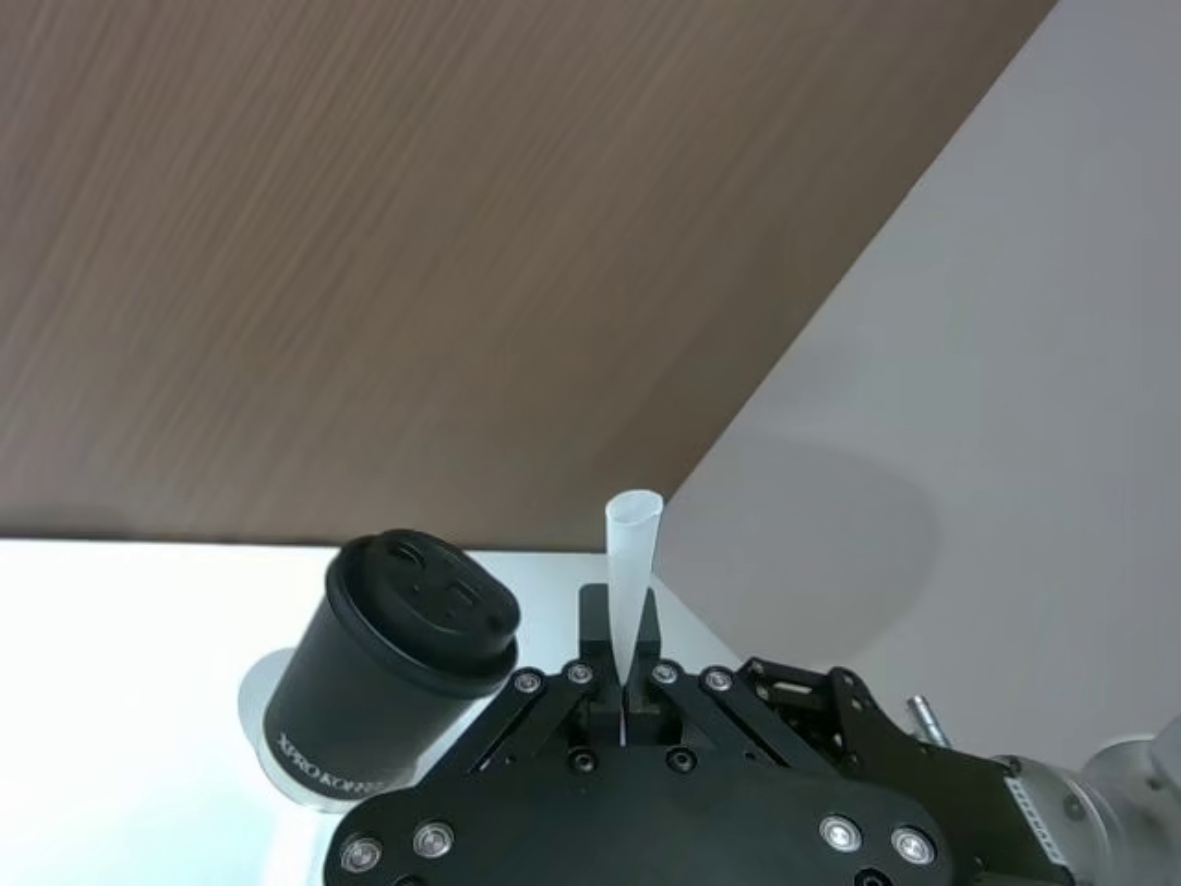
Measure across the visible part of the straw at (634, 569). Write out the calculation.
True size ≈ 3.5 cm
Opposite edges: (634, 490), (634, 646)
Size in pixels = 646 - 490 = 156 px
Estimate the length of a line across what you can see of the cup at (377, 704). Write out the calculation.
True size ≈ 11.6 cm
Opposite edges: (330, 800), (455, 549)
Size in pixels = sqrt((455 - 330)^2 + (800 - 549)^2) = 280 px
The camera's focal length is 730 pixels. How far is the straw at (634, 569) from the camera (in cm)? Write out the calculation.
Distance from the camera = focal length * true size / size in pixels = 730 * 3.5 / 156 = 16.4 cm
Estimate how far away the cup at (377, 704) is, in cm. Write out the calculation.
Distance from the camera = focal length * true size / size in pixels = 730 * 11.6 / 280 = 30.2 cm
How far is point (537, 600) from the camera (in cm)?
63.8
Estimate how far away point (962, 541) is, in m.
0.67
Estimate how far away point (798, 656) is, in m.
0.75
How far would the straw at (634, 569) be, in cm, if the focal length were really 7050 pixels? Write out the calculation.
Distance from the camera = focal length * true size / size in pixels = 7050 * 3.5 / 156 = 158.2 cm
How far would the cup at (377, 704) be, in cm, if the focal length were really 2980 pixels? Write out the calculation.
Distance from the camera = focal length * true size / size in pixels = 2980 * 11.6 / 280 = 123.5 cm
